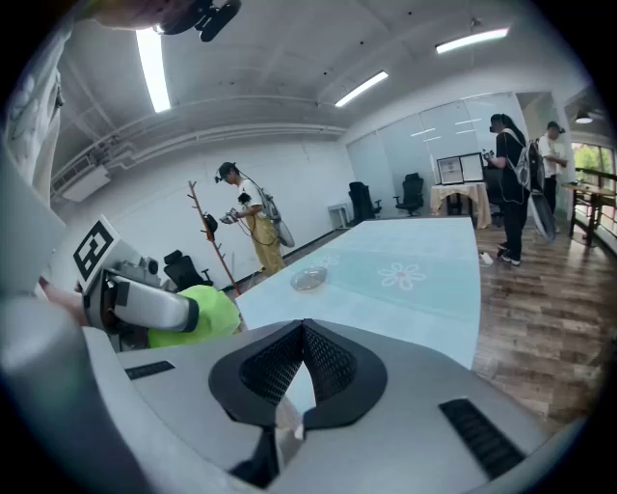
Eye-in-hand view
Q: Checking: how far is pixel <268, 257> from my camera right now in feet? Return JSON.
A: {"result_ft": 5.7}
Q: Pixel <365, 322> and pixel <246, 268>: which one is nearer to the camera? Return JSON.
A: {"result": "pixel <365, 322>"}
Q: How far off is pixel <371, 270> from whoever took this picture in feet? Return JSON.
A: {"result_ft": 1.8}
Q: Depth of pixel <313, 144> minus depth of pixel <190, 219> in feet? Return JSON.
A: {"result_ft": 3.2}
